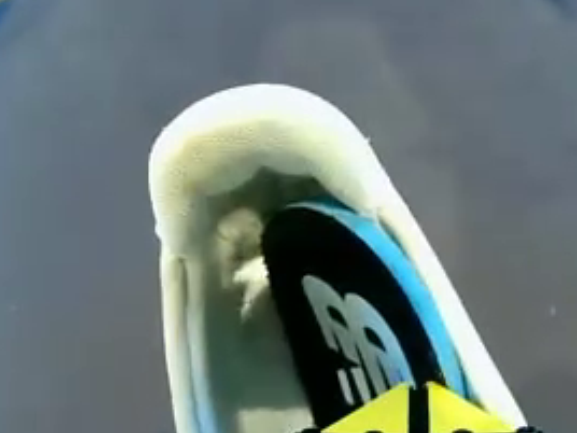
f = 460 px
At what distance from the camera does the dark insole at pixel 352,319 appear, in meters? 0.12 meters.
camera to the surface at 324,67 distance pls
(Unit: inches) 9 inches.
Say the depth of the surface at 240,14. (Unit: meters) 0.24 meters.
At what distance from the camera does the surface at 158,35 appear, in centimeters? 24 centimeters.
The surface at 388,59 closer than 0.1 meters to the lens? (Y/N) N.
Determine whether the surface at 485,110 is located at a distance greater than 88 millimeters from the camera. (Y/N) Y.
